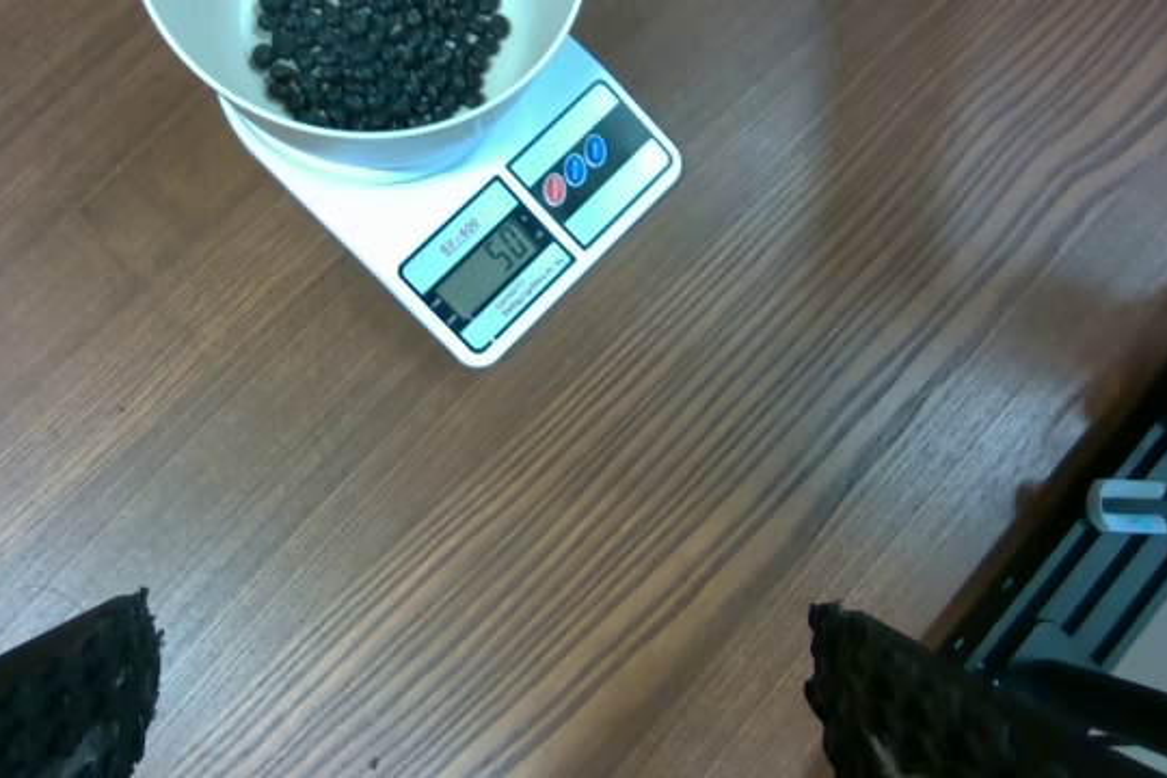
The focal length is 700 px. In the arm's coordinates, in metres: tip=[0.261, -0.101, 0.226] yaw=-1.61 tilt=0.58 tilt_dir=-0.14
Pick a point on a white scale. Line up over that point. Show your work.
White scale: at (480, 238)
Spot straight below the gripper: (465, 522)
Error right in the picture ≈ 0.005 m
Error up in the picture ≈ 0.131 m
Picture right, in the arm's axes = (cos(yaw), sin(yaw)) = (cos(-1.61), sin(-1.61)) = (-0.039, -0.999)
Picture up, in the arm's axes = (-sin(yaw), cos(yaw)) = (0.999, -0.039)
Move = error right × picture right + error up × picture up = 0.005 × (-0.039, -0.999) + 0.131 × (0.999, -0.039) = (0.131, -0.010) m
Target = tip + move = (0.261, -0.101) + (0.131, -0.010) = (0.392, -0.111) m
Distance to move = √(0.131² + (-0.010)²) = 0.131 m
Lined up before the move (within 0.02 m)? 0.131 ≥ 0.02, so no
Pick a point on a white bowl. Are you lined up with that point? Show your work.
White bowl: at (210, 31)
Spot straight below the gripper: (465, 522)
Error right in the picture ≈ -0.108 m
Error up in the picture ≈ 0.202 m
Picture right, in the arm's axes = (cos(yaw), sin(yaw)) = (cos(-1.61), sin(-1.61)) = (-0.039, -0.999)
Picture up, in the arm's axes = (-sin(yaw), cos(yaw)) = (0.999, -0.039)
Move = error right × picture right + error up × picture up = -0.108 × (-0.039, -0.999) + 0.202 × (0.999, -0.039) = (0.206, 0.100) m
Target = tip + move = (0.261, -0.101) + (0.206, 0.100) = (0.467, -0.001) m
Distance to move = √(0.206² + 0.100²) = 0.229 m
Lined up (within 0.02 m)? 0.229 ≥ 0.02, so no
